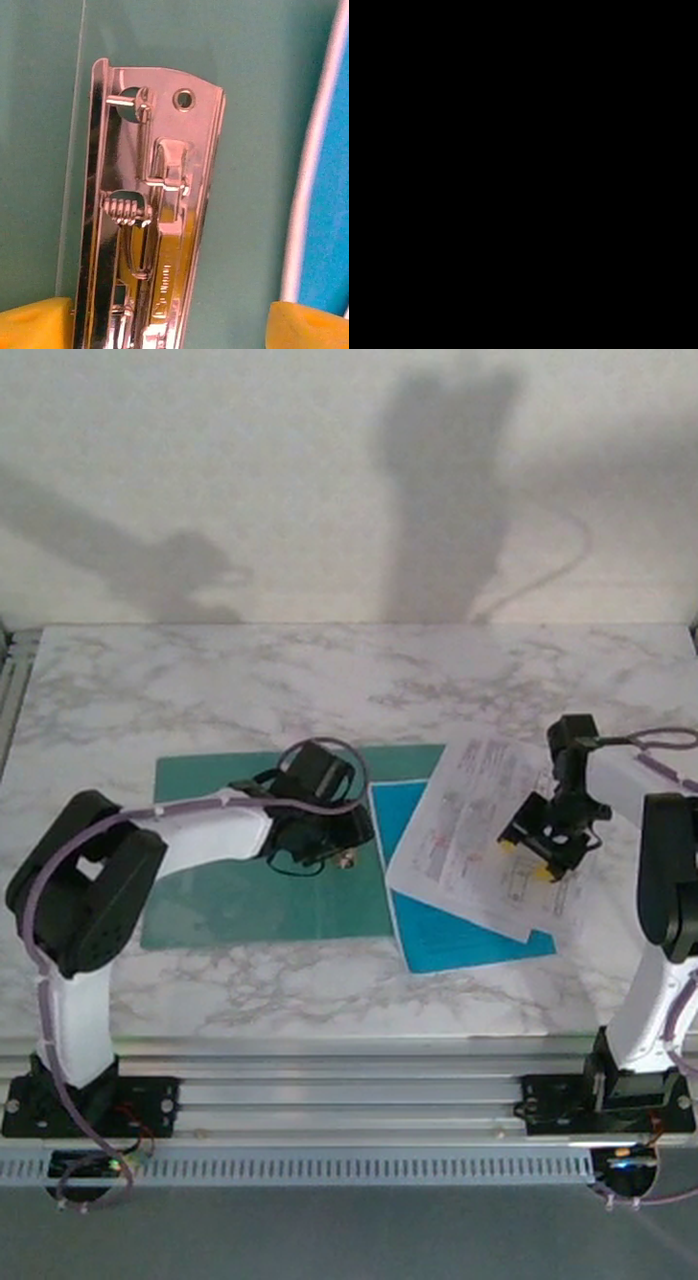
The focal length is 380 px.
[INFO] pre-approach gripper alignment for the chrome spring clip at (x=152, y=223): 0.5 cm to the left; 2.7 cm up
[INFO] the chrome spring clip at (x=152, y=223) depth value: 8.5 cm
